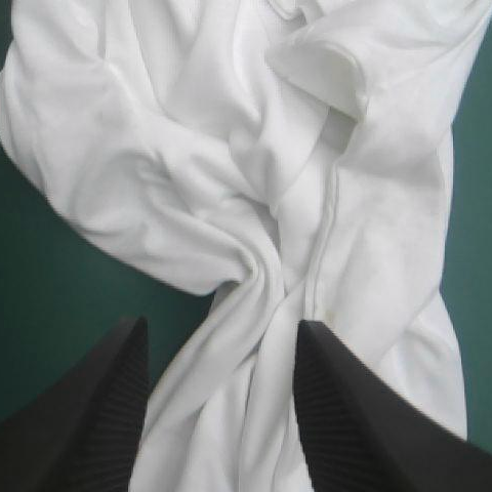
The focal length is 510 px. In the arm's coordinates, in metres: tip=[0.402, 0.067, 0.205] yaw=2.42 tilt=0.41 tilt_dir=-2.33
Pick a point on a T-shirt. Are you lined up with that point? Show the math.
T-shirt: at (228, 205)
Spot straight below the gripper: (213, 302)
Gap right in the picture ≈ 0.006 m
Gap up in the picture ≈ 0.046 m
Picture right, in the arm's axes = (cos(yaw), sin(yaw)) = (cos(2.42), sin(2.42)) = (-0.751, 0.661)
Picture up, in the arm's axes = (-sin(yaw), cos(yaw)) = (-0.661, -0.751)
Move = gap right × picture right + gap up × picture up = 0.006 × (-0.751, 0.661) + 0.046 × (-0.661, -0.751) = (-0.035, -0.031) m
Goal = tip + move = (0.402, 0.067) + (-0.035, -0.031) = (0.367, 0.036) m
Distance to move = √((-0.035)² + (-0.031)²) = 0.047 m
Lined up (within 0.02 m)? 0.047 ≥ 0.02, so no
